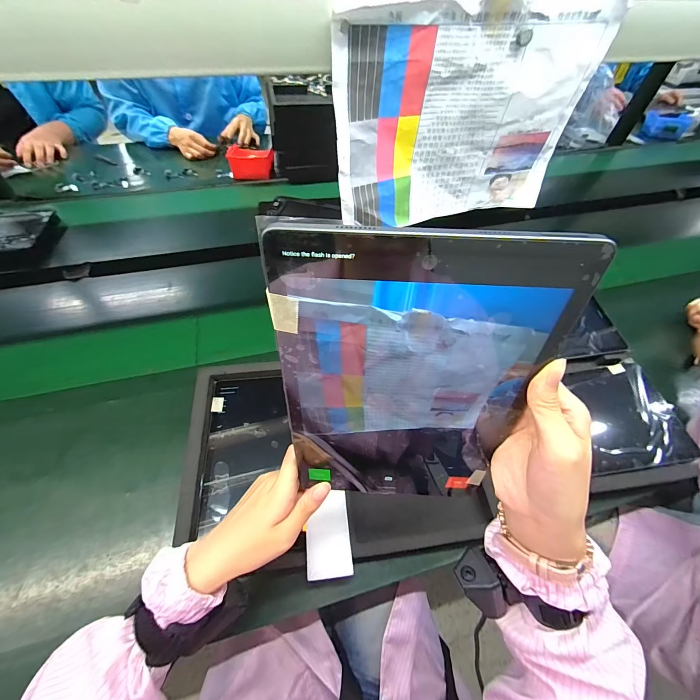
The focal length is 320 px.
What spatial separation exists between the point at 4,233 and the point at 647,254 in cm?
180.5

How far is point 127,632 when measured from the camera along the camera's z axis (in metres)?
0.252

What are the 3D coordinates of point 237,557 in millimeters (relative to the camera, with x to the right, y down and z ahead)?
(-92, 170, 260)

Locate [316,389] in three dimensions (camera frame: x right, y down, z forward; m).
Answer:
(-0.024, 0.027, 0.222)

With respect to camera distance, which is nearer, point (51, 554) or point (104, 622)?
point (104, 622)

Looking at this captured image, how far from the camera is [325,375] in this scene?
21.2 cm

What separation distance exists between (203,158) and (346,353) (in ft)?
3.843

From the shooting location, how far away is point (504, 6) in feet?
0.913

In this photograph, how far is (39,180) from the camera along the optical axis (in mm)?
957

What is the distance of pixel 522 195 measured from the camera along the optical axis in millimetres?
454

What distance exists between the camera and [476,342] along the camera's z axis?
0.609 ft

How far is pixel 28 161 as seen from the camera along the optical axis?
3.057ft

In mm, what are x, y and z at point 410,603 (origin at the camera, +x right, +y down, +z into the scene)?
(95, 400, 501)

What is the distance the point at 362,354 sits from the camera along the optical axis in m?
0.199

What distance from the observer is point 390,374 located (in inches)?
8.21

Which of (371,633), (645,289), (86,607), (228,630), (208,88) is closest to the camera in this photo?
(228,630)

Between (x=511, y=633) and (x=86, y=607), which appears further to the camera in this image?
(x=86, y=607)

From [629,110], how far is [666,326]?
95.1cm

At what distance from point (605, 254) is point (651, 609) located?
712mm

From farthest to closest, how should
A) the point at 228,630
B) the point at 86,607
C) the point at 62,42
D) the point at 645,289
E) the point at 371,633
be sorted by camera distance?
1. the point at 645,289
2. the point at 371,633
3. the point at 86,607
4. the point at 228,630
5. the point at 62,42

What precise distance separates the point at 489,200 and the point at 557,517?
41.5cm

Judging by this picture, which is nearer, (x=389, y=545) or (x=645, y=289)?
(x=389, y=545)

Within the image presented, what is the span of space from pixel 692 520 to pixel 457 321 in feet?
2.411
